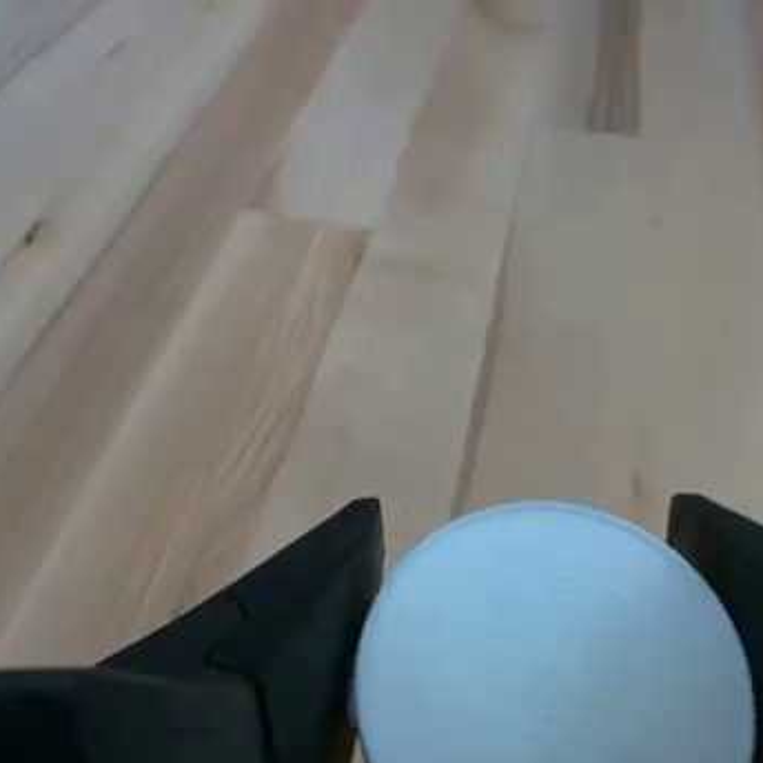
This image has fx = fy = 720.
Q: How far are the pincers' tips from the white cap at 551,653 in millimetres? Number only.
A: 26
